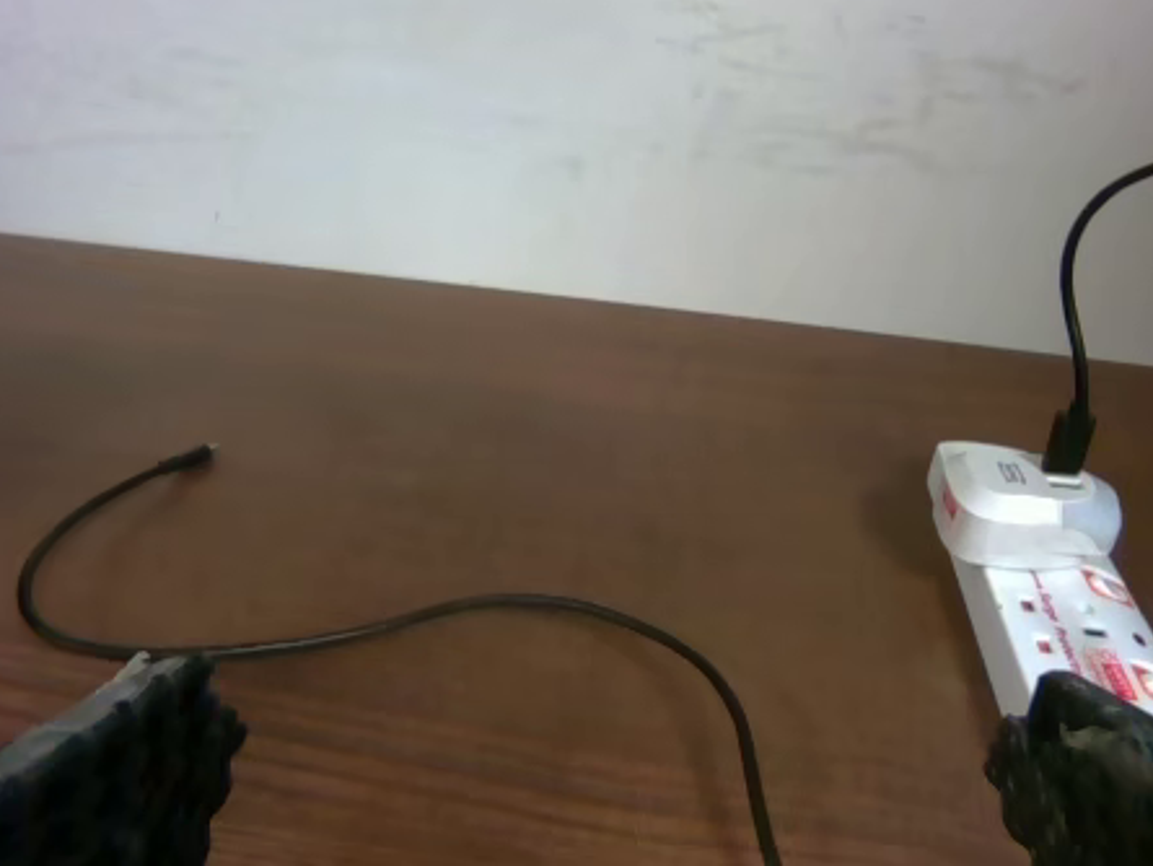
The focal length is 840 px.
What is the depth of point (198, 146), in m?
0.61
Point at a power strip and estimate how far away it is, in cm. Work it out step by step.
Pixel: (1024, 519)
Endpoints: (972, 620), (1116, 567)
Apparent size = √((1116 - 972)² + (620 - 567)²) = 153 px
True size ≈ 6.7 cm
Depth = focal length × true size / apparent size = 840 × 6.7 / 153 = 36.8 cm
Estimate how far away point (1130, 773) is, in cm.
7.4
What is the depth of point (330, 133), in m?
0.59
